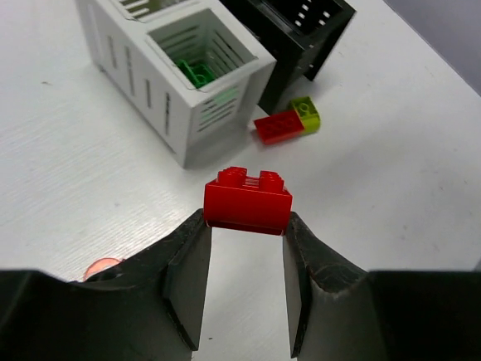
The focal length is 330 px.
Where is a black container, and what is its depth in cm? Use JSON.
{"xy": [304, 16], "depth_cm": 42.4}
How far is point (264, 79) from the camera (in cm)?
35.2
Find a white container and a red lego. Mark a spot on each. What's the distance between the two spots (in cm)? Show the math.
White container: at (144, 25), depth ≈ 29.9 cm
Red lego: at (242, 202), depth ≈ 12.2 cm
Difference across the image ≈ 18.2 cm
Depth difference = 29.9 − 12.2 = 17.7 cm
Distance = √(difference across the image² + depth difference²) = √(18.2² + 17.7²) = 25.4 cm
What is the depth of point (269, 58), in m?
0.325
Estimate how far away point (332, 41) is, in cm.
43.1
